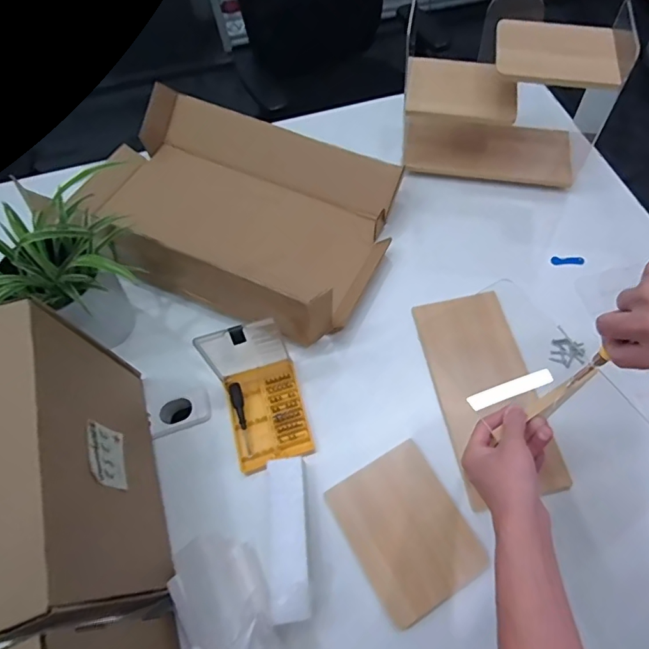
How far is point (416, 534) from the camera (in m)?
0.67
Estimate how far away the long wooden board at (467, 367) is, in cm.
76.4
